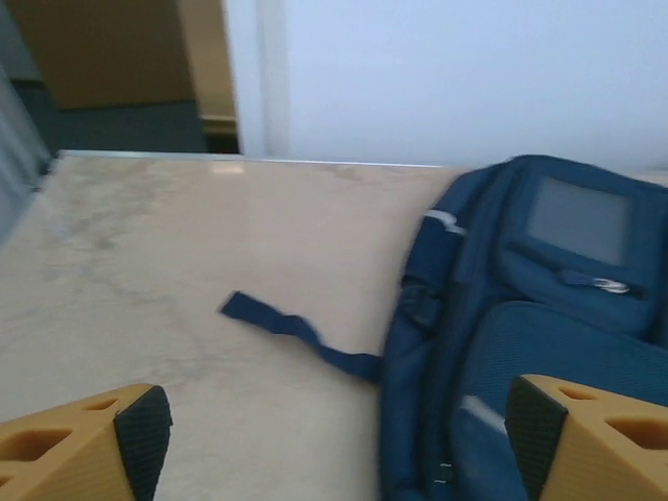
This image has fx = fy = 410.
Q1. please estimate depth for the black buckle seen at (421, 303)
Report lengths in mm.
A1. 311 millimetres

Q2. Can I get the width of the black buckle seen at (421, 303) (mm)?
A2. 34 millimetres

